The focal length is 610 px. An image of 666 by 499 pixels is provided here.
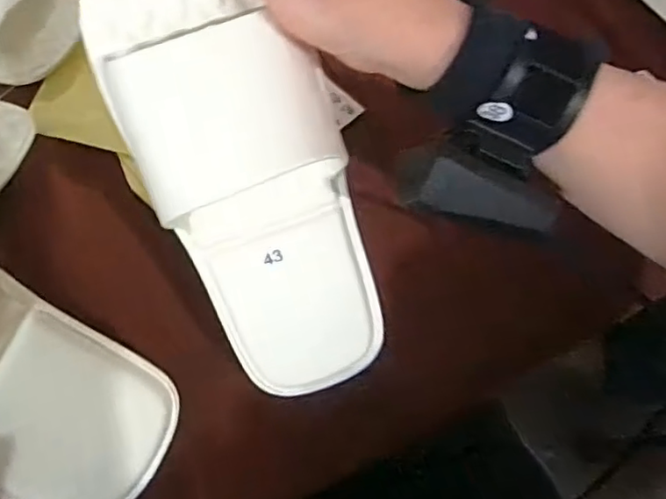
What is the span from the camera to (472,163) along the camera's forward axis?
27.8 cm

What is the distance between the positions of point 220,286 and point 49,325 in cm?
8.9

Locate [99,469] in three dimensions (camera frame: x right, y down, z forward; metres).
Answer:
(-0.117, 0.108, 0.305)

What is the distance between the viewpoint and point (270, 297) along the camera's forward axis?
333 millimetres

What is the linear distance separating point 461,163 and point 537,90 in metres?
0.04

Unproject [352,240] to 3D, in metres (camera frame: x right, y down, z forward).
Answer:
(0.008, -0.006, 0.335)

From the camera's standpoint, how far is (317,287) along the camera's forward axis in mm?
336

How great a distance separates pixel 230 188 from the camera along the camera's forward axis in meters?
0.27

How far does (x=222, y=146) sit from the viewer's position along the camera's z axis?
0.877ft

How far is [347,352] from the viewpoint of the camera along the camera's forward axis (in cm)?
35.2

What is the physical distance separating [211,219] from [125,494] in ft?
0.47

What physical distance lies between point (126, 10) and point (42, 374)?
0.587 feet

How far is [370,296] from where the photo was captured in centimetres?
34.8

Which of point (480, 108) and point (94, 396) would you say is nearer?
point (480, 108)

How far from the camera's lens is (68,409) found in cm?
29.3

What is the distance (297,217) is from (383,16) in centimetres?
11.6

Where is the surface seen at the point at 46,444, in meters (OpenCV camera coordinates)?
(-0.139, 0.093, 0.291)

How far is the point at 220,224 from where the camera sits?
31.1 cm

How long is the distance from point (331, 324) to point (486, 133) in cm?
13.4
